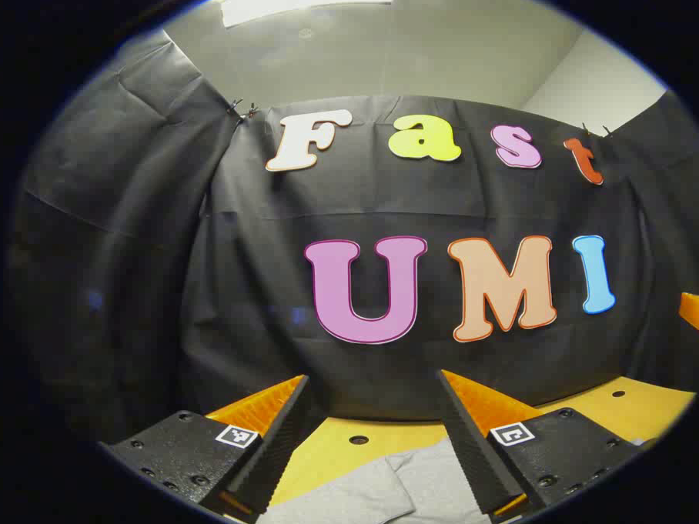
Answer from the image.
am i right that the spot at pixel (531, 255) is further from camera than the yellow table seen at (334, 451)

yep

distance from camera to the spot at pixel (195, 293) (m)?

It's 0.637 meters away.

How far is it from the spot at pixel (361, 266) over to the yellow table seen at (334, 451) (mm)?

Approximately 555 millimeters.

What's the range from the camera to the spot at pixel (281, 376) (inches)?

Maybe 24.4 inches.

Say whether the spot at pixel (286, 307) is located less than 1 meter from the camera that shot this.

yep

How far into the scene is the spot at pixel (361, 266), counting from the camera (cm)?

The depth is 63.1 centimeters.

